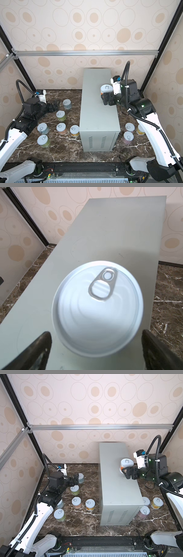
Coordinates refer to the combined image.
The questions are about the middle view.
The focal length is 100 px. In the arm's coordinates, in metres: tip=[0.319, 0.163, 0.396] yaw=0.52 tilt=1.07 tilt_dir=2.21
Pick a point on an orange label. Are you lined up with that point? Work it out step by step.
Orange label: pixel (97, 307)
Where the gripper would land if lowered straight down: (101, 339)
Gap right in the picture ≈ -0.004 m
Gap up in the picture ≈ 0.037 m
Picture right, in the arm's axes = (cos(yaw), sin(yaw)) = (cos(0.52), sin(0.52)) = (0.868, 0.497)
Picture up, in the arm's axes = (-sin(yaw), cos(yaw)) = (-0.497, 0.868)
Move = gap right · picture right + gap up · picture up = -0.004 · (0.868, 0.497) + 0.037 · (-0.497, 0.868) = (-0.022, 0.030) m
New position = tip + move = (0.319, 0.163) + (-0.022, 0.030) = (0.297, 0.193) m
Distance to move = √((-0.022)² + 0.030²) = 0.037 m
Lined up (within 0.02 m)? 0.037 ≥ 0.02, so no
